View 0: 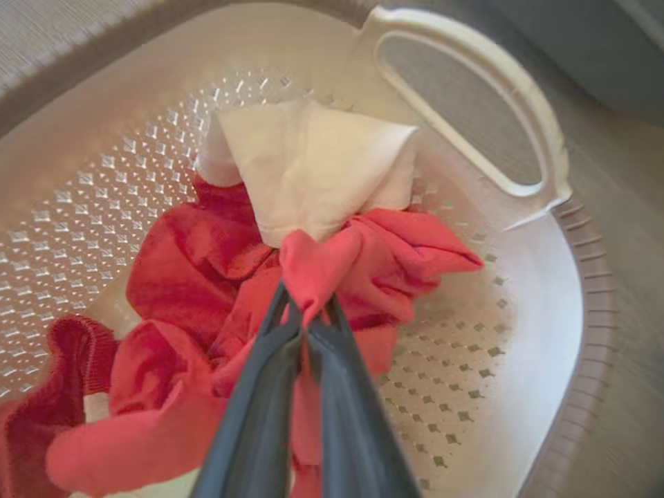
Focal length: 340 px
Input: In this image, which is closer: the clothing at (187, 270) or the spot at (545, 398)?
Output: The spot at (545, 398)
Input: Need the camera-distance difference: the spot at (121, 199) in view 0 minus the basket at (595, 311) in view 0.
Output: ~2.9 cm
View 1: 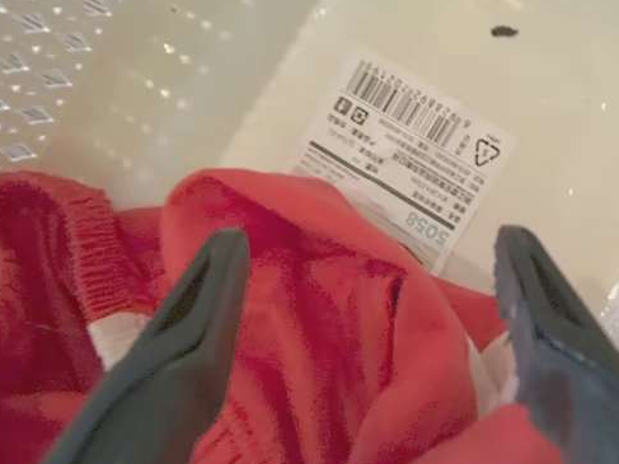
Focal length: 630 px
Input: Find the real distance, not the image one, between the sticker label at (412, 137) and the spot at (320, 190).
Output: ~4.2 cm
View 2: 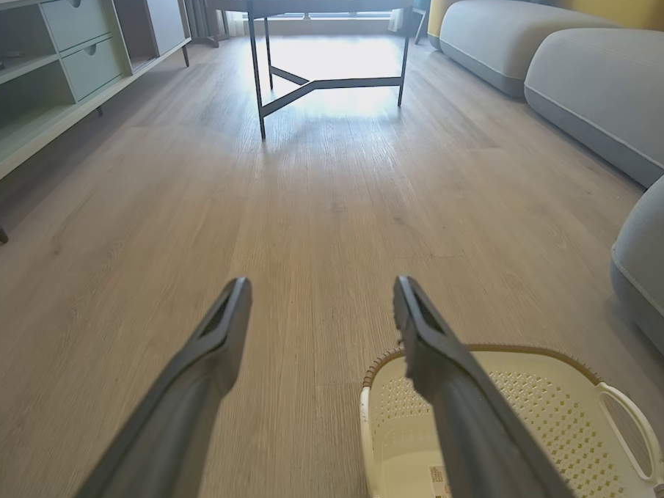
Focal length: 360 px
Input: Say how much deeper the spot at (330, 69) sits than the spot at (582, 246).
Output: ~133.0 cm
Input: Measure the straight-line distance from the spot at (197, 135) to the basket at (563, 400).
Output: ~144.9 cm
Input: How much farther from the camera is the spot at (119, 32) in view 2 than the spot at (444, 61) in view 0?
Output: 124.5 cm
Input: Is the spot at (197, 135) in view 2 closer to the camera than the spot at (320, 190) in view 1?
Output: Nope
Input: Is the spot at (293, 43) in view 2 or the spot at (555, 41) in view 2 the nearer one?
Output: The spot at (555, 41) in view 2
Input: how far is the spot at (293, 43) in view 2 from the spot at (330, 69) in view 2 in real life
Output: ~86.8 cm
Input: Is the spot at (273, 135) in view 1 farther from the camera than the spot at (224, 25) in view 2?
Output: Nope
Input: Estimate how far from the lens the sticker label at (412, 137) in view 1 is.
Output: ~20.9 cm
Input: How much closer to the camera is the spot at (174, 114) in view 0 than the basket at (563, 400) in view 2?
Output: 31.0 cm
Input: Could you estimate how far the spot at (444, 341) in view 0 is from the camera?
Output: ~20.5 cm
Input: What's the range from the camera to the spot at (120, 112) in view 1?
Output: ~20.9 cm
